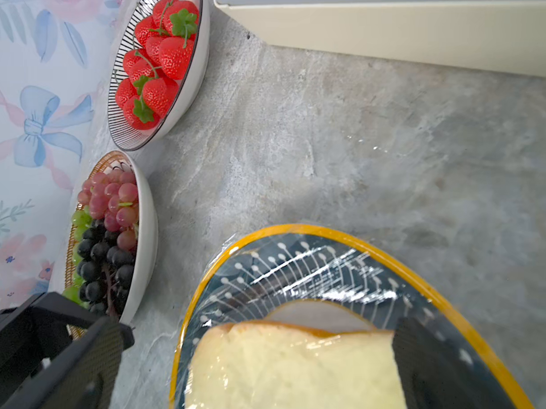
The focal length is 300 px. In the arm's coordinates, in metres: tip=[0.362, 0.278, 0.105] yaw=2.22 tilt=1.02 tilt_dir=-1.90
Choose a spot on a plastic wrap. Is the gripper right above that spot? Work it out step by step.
Plastic wrap: pixel (300, 275)
Where the gripper would land: (356, 314)
Gap right in the picture: about -0.032 m
Gap up in the picture: about 0.016 m
Picture right, in the arm's axes = (cos(yaw), sin(yaw)) = (cos(2.22), sin(2.22)) = (-0.605, 0.797)
Picture up, in the arm's axes = (-sin(yaw), cos(yaw)) = (-0.797, -0.605)
Move = gap right * picture right + gap up * picture up = -0.032 * (-0.605, 0.797) + 0.016 * (-0.797, -0.605) = (0.007, -0.035) m
New position = tip + move = (0.362, 0.278) + (0.007, -0.035) = (0.369, 0.243) m
Distance to move = sqrt(0.007^2 + (-0.035)^2) = 0.036 m
Lined up (within 0.02 m)? 0.036 >= 0.02, so no
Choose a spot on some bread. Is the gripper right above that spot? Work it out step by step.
Bread: pixel (273, 377)
Where the gripper would land: (356, 314)
Gap right in the picture: about -0.040 m
Gap up in the picture: about -0.028 m
Picture right, in the arm's axes = (cos(yaw), sin(yaw)) = (cos(2.22), sin(2.22)) = (-0.605, 0.797)
Picture up, in the arm's axes = (-sin(yaw), cos(yaw)) = (-0.797, -0.605)
Move = gap right * picture right + gap up * picture up = -0.040 * (-0.605, 0.797) + (-0.028) * (-0.797, -0.605) = (0.047, -0.015) m
New position = tip + move = (0.362, 0.278) + (0.047, -0.015) = (0.409, 0.263) m
Distance to move = sqrt(0.047^2 + (-0.015)^2) = 0.049 m
Lined up (within 0.02 m)? 0.049 >= 0.02, so no
